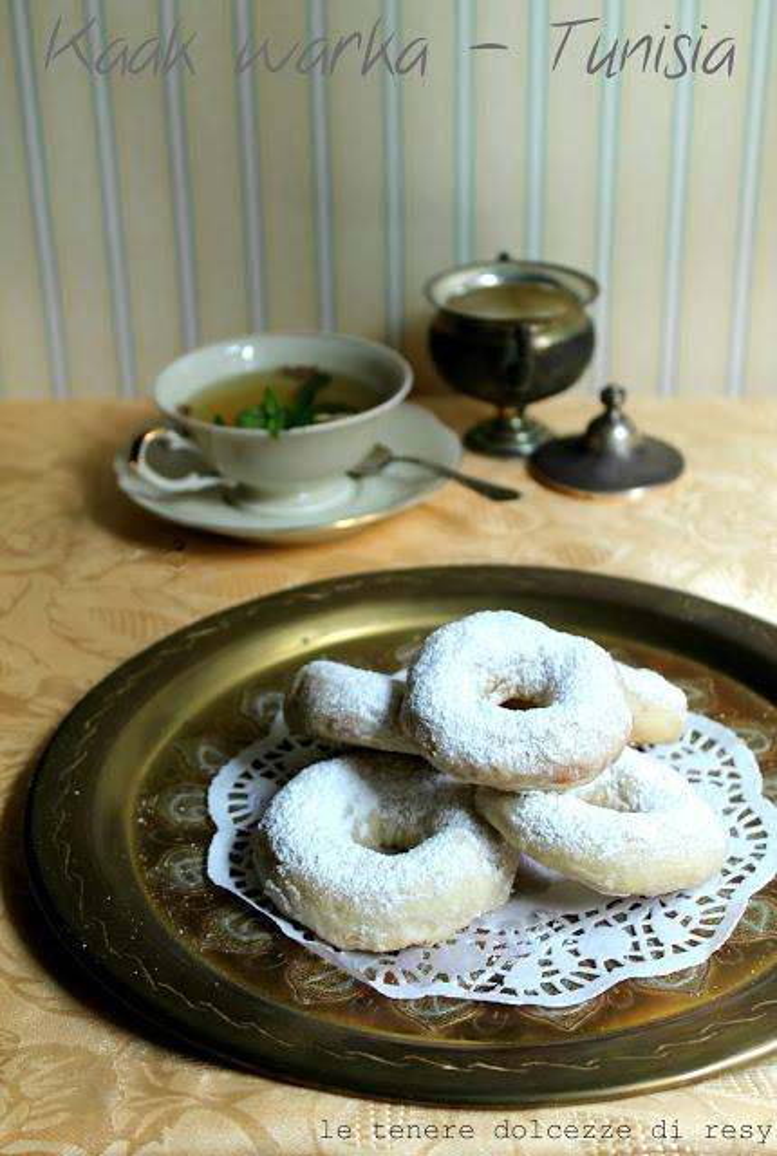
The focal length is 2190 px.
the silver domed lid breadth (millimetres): 65
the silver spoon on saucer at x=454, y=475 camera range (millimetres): 929
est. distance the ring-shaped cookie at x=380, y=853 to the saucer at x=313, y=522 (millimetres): 226
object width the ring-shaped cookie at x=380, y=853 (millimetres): 84
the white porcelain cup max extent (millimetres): 118
